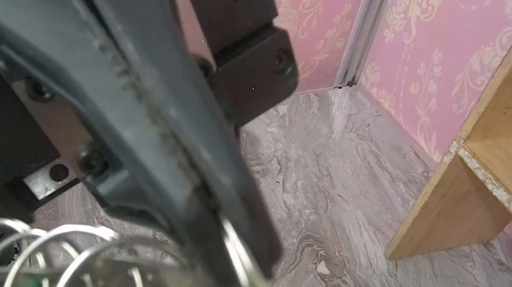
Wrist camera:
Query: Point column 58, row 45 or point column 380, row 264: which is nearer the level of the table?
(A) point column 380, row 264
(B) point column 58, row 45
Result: A
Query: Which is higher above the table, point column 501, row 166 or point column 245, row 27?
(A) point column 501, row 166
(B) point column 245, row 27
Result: B
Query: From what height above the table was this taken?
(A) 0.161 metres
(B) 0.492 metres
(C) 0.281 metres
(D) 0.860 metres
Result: B
